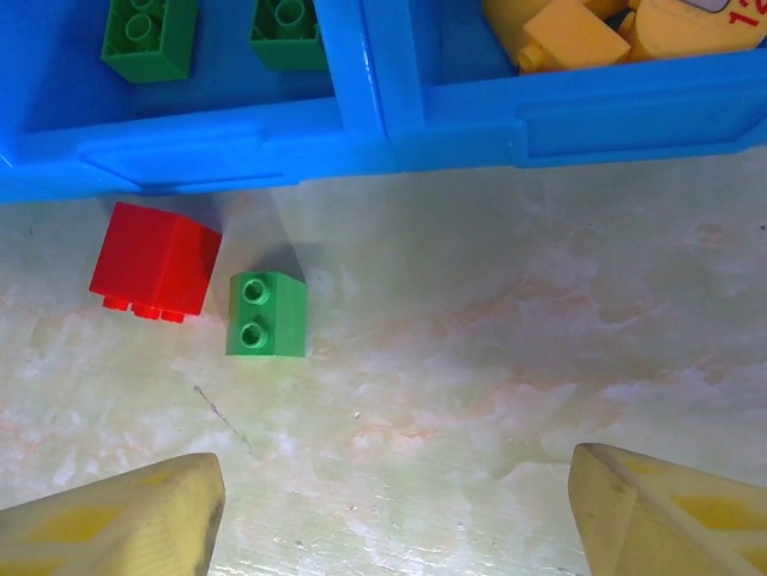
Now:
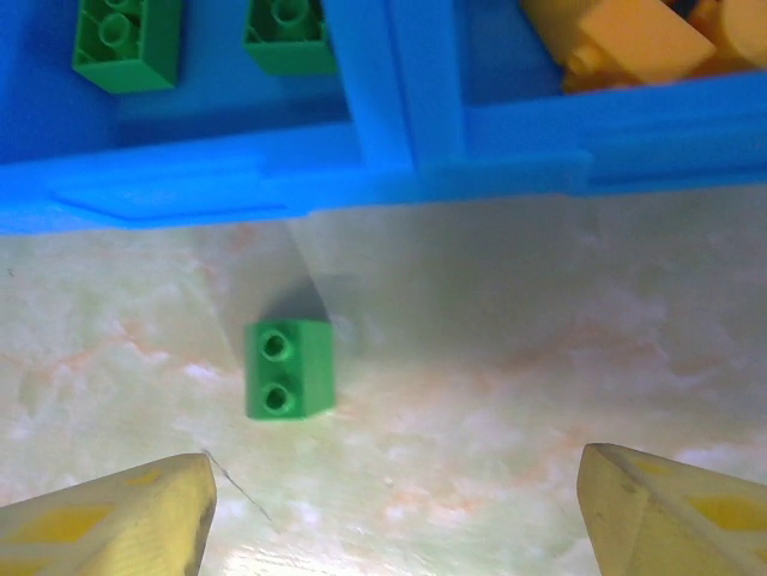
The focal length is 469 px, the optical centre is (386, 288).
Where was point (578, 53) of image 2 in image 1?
[525, 51]
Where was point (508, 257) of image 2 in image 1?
[467, 222]
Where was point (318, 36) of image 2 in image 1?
[312, 36]
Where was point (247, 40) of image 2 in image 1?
[252, 37]
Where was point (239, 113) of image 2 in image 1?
[242, 97]
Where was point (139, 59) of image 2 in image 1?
[159, 51]
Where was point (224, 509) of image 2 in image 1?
[212, 439]
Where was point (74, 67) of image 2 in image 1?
[102, 57]
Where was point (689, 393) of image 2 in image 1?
[615, 337]
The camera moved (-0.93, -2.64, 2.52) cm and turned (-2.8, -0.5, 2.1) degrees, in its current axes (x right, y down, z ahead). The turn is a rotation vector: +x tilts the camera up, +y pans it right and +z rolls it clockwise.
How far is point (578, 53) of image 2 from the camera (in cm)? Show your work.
Match in image 1: (525, 51)
Lens distortion: small
Corrected for the turn = (525, 51) rotated by (2.8, 0.5, -2.1) degrees = (524, 16)
Shift in x = 524 - 578 = -54 px
Pixels from centre = 524 - 386 = 138 px
Depth = (focal length · move right - pixels from centre · move ahead) / shift = (469 · (-0.93) - 138 · 2.52) / (-54) = (-436.17 - 347.76) / (-54) = -783.93 / (-54) = 14.5 cm
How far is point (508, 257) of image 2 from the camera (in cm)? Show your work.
Match in image 1: (467, 222)
Lens distortion: small
Corrected for the turn = (467, 222) rotated by (2.8, 0.5, -2.1) degrees = (469, 195)
Shift in y = 195 - 257 = -62 px
Pixels from centre = 195 - 288 = -93 px
Depth = (focal length · move down - pixels from centre · move ahead) / shift = (469 · (-2.64) - (-93) · 2.52) / (-62) = (-1238.16 - (-234.36)) / (-62) = -1003.8 / (-62) = 16.2 cm
